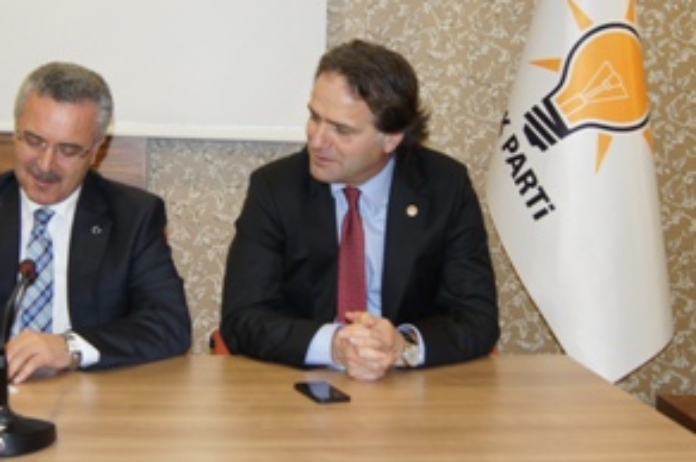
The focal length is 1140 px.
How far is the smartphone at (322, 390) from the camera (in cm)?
190.7
